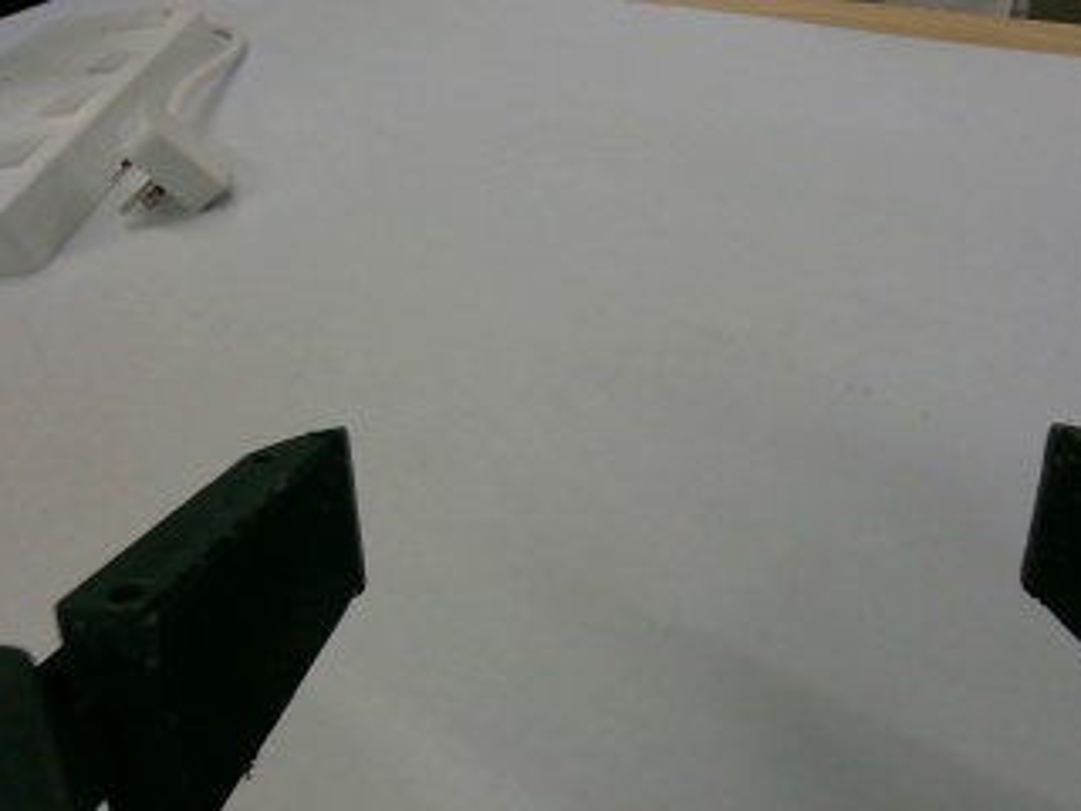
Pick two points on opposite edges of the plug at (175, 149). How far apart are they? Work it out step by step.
Physical size ≈ 3.2 cm
Opposite edges: (175, 119), (175, 201)
Size in the image = 201 − 119 = 82 px
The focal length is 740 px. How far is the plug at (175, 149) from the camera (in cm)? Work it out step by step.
Depth = focal length × physical size / size in the image = 740 × 3.2 / 82 = 28.9 cm
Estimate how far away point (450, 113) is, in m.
0.33
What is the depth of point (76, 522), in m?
0.19
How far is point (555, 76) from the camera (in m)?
0.35
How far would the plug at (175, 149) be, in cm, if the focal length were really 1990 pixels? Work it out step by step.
Depth = focal length × physical size / size in the image = 1990 × 3.2 / 82 = 77.7 cm
